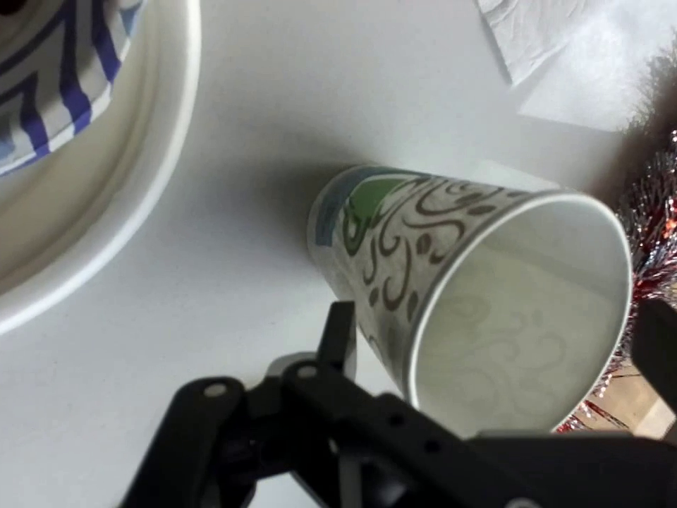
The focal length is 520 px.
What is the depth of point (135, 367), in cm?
22.0
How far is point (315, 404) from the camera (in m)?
0.10
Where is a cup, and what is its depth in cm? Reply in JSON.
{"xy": [482, 269], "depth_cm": 20.7}
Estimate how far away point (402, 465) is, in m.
0.08
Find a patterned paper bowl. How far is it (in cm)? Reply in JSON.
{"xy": [34, 50], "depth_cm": 15.1}
